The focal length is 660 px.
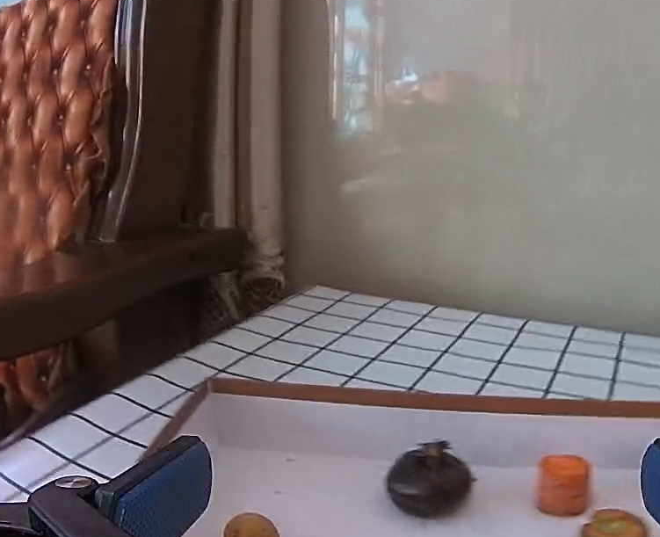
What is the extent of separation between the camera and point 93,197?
0.630m

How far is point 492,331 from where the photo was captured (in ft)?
1.947

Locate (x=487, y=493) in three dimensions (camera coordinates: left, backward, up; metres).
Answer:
(-0.083, -0.335, -0.122)

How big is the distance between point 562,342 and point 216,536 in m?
0.377

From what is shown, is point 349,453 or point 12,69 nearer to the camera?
point 349,453

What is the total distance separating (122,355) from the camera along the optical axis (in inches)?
23.68

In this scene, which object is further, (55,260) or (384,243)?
(384,243)

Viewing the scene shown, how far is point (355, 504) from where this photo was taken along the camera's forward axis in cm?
33.2

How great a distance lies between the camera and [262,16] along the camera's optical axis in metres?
0.691

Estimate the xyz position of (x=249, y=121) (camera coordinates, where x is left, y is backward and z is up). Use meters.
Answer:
(0.092, -0.718, 0.162)

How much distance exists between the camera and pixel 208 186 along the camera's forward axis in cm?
74.0

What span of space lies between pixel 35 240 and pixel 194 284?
18.0cm

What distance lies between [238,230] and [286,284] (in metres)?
0.102

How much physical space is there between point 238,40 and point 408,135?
0.719ft

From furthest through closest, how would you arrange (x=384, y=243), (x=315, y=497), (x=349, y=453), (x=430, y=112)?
(x=384, y=243), (x=430, y=112), (x=349, y=453), (x=315, y=497)

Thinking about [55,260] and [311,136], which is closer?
[55,260]

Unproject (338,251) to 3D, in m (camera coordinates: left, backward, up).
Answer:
(-0.010, -0.755, 0.019)

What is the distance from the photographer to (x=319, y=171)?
2.454ft

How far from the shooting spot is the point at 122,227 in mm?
622

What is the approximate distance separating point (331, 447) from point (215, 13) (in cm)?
51.5

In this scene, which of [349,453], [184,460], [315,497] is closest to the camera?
[184,460]

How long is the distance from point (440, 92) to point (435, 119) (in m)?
0.029

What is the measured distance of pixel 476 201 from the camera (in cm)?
66.6
